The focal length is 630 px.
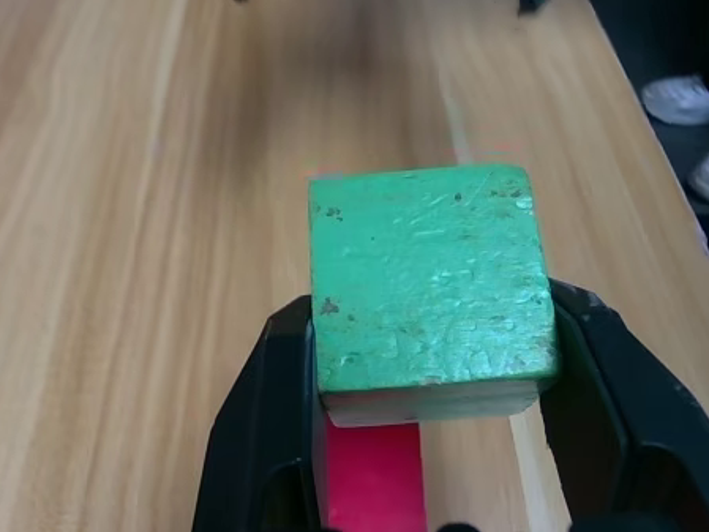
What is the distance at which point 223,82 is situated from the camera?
1.060 ft

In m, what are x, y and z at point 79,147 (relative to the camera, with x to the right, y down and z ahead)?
(-0.132, -0.057, 0.298)

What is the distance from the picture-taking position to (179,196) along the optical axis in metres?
0.276

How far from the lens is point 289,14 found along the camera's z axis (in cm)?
35.9

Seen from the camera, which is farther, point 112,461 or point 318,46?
point 318,46

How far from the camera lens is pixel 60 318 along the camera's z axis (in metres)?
0.238

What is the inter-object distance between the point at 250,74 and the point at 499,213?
24.6 cm

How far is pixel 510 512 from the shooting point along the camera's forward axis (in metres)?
0.188

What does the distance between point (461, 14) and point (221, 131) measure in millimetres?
153

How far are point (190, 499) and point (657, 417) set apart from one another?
6.01 inches

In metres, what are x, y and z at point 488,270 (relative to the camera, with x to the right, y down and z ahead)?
(0.023, 0.001, 0.107)

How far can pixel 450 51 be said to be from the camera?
33.2 centimetres

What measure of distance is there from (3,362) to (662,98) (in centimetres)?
132.8

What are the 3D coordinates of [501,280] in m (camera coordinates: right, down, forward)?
(0.025, 0.002, 0.106)

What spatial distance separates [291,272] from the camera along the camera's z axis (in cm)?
24.8

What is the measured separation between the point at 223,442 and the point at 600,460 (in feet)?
0.175

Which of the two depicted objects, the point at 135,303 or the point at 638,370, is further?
the point at 135,303

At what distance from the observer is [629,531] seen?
0.061 m

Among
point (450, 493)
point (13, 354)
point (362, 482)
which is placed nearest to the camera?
point (362, 482)

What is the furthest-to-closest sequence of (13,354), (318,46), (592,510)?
(318,46)
(13,354)
(592,510)

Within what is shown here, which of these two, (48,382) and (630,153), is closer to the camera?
(48,382)

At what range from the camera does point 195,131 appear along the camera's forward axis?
302 millimetres

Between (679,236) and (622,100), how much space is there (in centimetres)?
8.5
